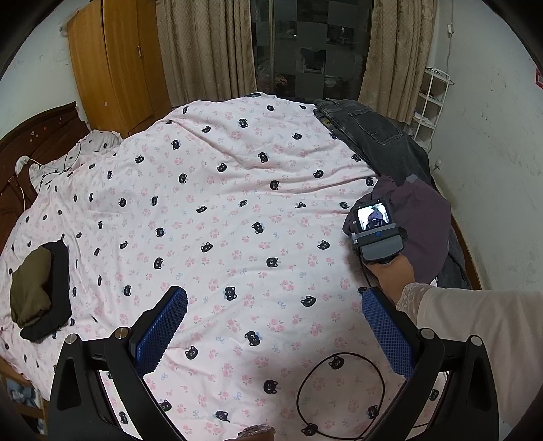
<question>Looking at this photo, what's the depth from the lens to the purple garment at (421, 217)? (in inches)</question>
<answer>17 in</answer>
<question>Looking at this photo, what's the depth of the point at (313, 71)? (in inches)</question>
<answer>55 in</answer>
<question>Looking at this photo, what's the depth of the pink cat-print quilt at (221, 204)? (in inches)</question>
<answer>24 in</answer>
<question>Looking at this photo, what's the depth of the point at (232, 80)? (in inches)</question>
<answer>55 in</answer>
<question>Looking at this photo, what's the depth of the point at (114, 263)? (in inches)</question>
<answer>19 in</answer>
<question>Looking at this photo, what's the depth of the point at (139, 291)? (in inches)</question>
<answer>17 in</answer>
